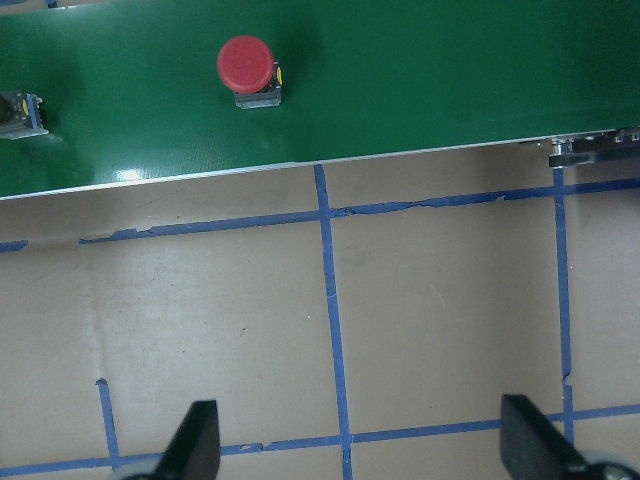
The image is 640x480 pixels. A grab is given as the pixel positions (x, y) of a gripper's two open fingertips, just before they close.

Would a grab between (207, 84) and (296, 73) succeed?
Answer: Yes

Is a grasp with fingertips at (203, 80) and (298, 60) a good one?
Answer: Yes

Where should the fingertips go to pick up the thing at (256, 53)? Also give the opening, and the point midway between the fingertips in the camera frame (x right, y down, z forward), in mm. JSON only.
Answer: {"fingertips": [[211, 80], [291, 70]], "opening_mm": 61, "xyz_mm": [-53, -124, 350]}

